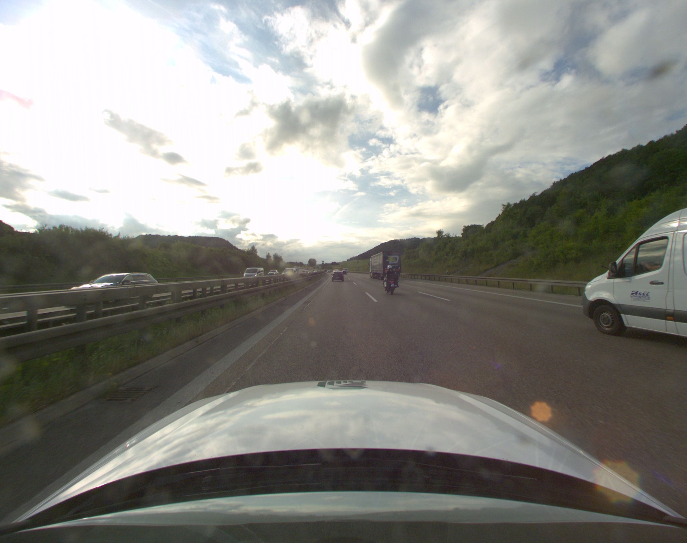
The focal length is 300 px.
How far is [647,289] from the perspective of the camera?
5901 millimetres

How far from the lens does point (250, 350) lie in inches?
227

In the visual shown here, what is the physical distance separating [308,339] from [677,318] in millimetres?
6775

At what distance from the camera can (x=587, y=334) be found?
22.1ft

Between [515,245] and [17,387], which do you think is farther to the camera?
[515,245]

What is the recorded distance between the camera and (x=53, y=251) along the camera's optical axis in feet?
86.8

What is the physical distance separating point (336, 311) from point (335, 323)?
2.43 meters

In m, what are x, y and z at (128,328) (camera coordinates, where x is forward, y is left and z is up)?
(4.90, 3.57, -0.94)

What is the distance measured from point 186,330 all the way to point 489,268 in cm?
3767

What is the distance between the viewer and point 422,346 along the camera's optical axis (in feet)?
19.2

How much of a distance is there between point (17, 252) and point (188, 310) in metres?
29.0

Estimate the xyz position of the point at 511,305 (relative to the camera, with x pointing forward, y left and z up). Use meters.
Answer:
(11.93, -6.61, -1.31)

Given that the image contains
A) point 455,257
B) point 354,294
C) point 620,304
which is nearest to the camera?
point 620,304

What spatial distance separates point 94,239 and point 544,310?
129 ft

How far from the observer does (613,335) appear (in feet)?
21.5

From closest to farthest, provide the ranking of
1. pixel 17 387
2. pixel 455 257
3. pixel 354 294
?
pixel 17 387 < pixel 354 294 < pixel 455 257

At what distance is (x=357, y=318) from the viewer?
9632 mm

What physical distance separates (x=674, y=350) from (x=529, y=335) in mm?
2150

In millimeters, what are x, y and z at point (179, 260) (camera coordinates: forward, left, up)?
(50622, 28198, 1896)

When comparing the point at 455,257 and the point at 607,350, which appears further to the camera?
the point at 455,257

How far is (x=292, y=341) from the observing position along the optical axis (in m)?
6.44

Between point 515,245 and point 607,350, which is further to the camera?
point 515,245

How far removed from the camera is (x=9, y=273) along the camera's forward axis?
22.0 meters
